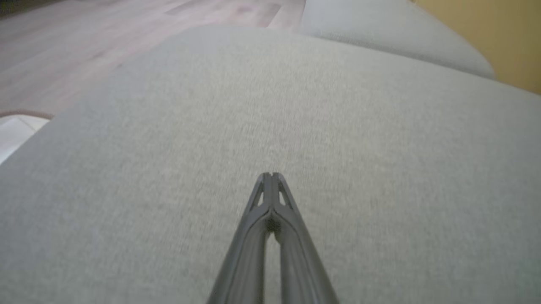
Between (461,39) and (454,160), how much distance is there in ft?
2.380

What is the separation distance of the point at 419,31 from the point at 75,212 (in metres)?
0.802

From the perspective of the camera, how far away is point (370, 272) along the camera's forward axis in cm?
12.6

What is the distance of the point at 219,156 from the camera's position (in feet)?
0.535

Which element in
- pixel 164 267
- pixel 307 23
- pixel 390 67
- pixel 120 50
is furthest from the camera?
pixel 120 50

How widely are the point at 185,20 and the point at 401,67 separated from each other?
1524mm

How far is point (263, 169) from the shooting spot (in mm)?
159

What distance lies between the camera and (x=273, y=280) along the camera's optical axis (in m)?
0.118

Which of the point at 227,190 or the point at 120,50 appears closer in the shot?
the point at 227,190

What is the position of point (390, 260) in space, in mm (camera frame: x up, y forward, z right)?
(-65, 130, 79)

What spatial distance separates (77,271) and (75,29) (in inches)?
62.75

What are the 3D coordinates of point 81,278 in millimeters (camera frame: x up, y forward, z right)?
(-69, 114, -108)

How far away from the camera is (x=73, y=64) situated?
86.9 cm

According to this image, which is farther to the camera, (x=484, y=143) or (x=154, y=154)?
(x=484, y=143)

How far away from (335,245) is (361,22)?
0.639 metres

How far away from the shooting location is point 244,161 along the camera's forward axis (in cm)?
16.2

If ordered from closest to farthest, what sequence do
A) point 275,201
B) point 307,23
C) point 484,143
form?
point 275,201
point 484,143
point 307,23

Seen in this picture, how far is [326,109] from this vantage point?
0.683ft

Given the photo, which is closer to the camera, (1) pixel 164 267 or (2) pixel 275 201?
(2) pixel 275 201

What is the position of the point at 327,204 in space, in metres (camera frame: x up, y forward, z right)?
(-0.032, 0.147, 0.042)

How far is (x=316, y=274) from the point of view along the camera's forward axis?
56 millimetres

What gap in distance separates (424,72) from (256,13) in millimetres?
1755

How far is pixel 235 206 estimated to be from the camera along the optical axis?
0.465 ft
